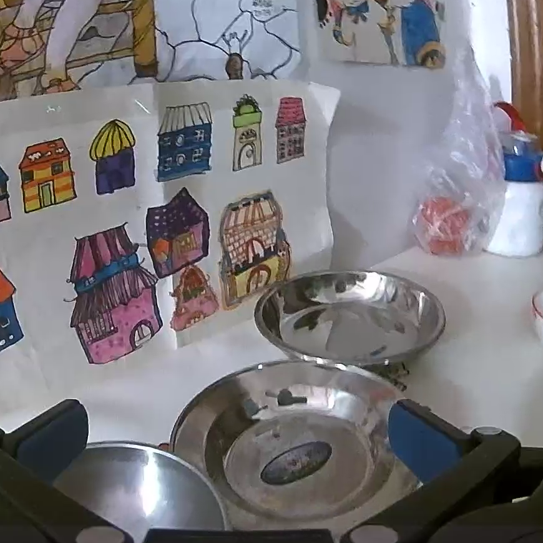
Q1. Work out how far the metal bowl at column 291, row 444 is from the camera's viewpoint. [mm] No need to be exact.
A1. 296 millimetres

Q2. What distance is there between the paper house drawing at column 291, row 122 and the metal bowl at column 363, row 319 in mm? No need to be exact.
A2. 196 millimetres

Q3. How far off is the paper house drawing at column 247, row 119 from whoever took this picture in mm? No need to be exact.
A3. 390 millimetres

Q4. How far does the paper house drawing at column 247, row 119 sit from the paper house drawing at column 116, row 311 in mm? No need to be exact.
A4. 200 millimetres

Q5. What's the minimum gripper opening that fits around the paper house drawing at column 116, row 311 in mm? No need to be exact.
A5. 71 millimetres

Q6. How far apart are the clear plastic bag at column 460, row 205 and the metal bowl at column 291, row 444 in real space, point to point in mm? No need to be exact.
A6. 371 millimetres

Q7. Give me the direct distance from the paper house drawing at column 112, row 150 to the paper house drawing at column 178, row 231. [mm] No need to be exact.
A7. 90 millimetres

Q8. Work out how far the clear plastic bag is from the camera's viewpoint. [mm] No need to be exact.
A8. 504 millimetres

